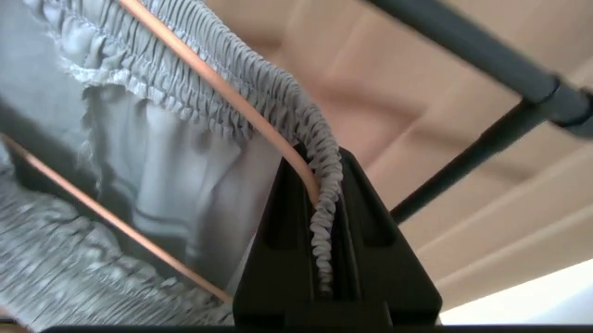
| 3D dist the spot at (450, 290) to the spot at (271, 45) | 1034 mm |
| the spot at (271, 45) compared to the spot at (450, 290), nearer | the spot at (271, 45) |
